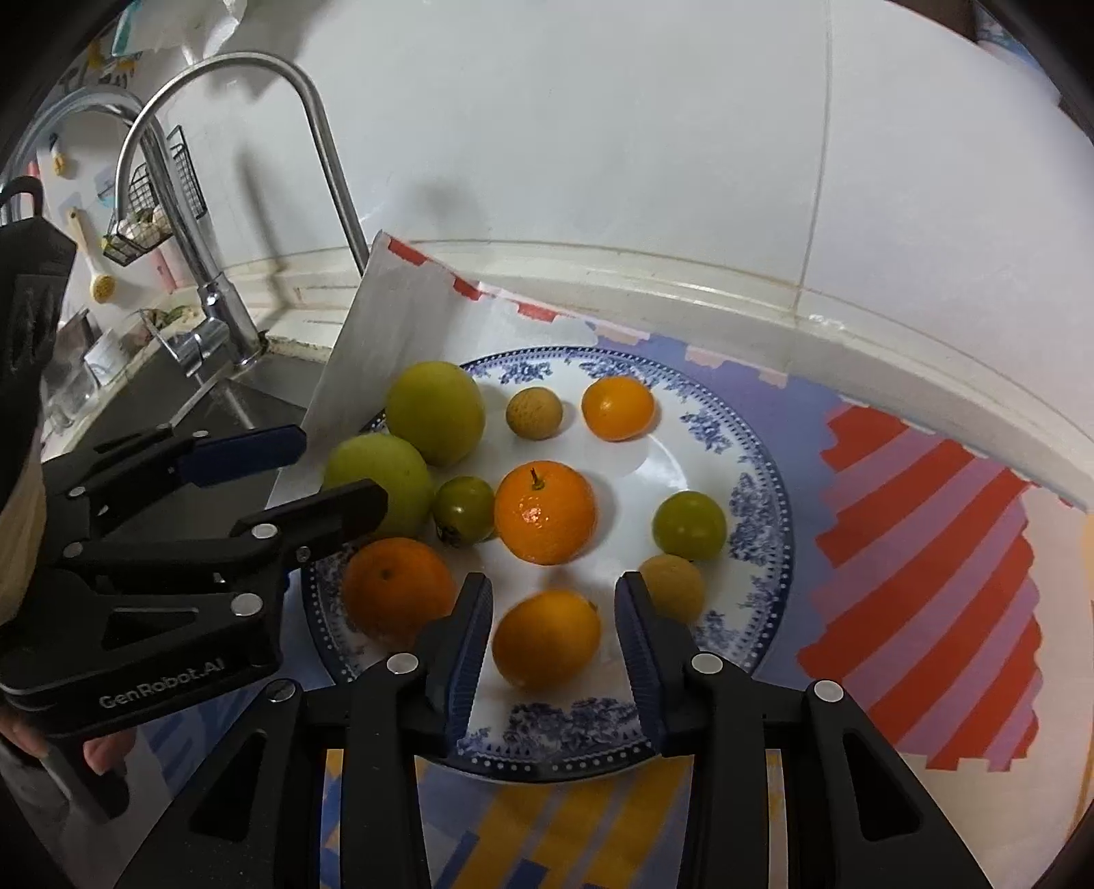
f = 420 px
Passing an item from the spot of the tap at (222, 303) to the spot of the small orange fruit at (617, 405), which image direction does it move: left or right? right
If a sensor reports each object's distance from the lens in meters, which reading would be higher, the small orange fruit at (617, 405) or the tap? the tap
After an up-down flip of the picture, where would the small orange fruit at (617, 405) sit relative to the tap: right or left? right
Does the tap fail to be nearer the lens than the small orange fruit at (617, 405)? yes
